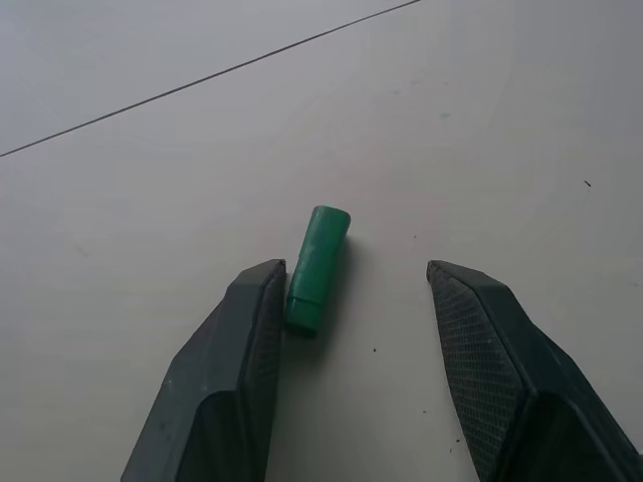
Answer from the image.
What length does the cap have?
About 33 millimetres, I think.

